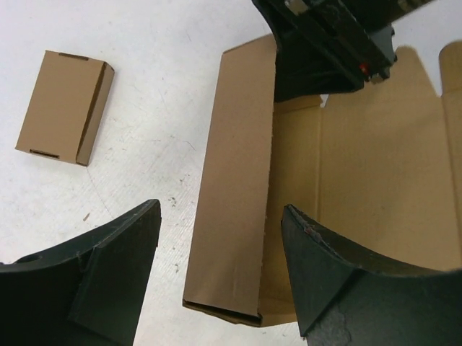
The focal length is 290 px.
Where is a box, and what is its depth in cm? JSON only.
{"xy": [73, 86], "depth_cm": 34.3}
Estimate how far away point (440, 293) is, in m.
0.040
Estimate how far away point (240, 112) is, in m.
0.180
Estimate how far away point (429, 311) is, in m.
0.043
